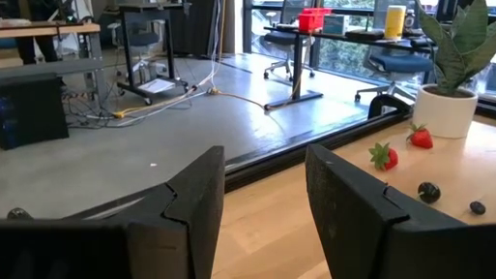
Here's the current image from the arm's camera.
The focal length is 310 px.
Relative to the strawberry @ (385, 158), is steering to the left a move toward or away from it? away from
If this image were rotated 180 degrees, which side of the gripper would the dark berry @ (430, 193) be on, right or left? left
